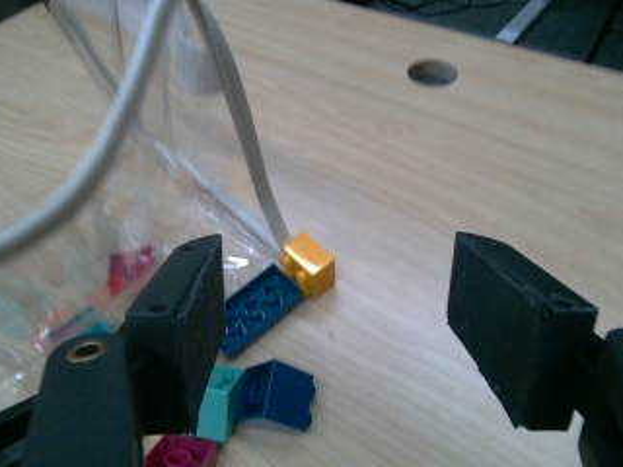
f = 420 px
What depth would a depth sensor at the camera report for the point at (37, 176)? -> About 377 mm
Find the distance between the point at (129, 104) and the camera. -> About 116 mm
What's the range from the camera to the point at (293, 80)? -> About 438 mm
